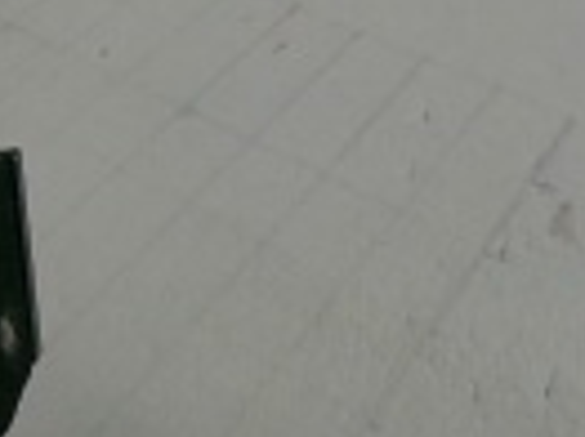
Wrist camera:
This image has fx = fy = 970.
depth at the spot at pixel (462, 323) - 18.8 cm.
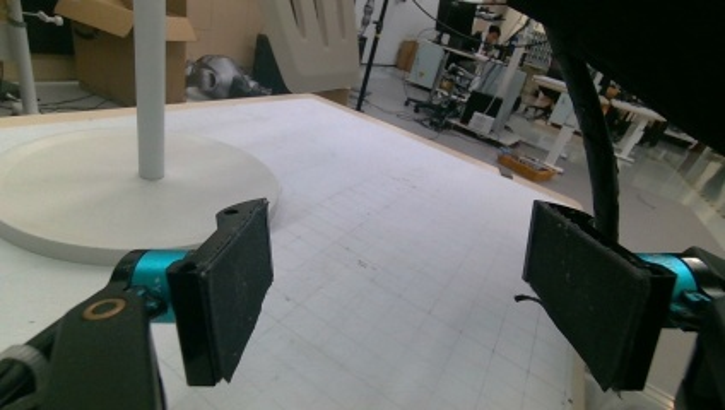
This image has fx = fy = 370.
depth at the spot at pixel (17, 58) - 143.5 cm.
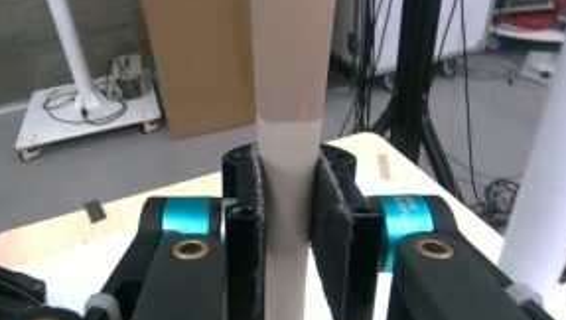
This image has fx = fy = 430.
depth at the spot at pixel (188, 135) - 191.8 cm.
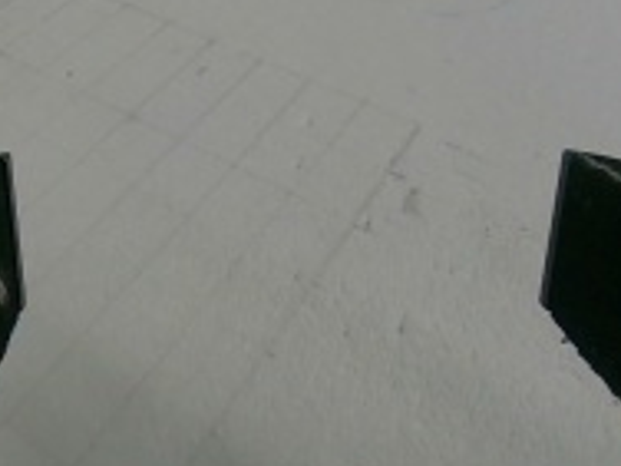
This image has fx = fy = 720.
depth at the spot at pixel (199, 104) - 22.6 cm.
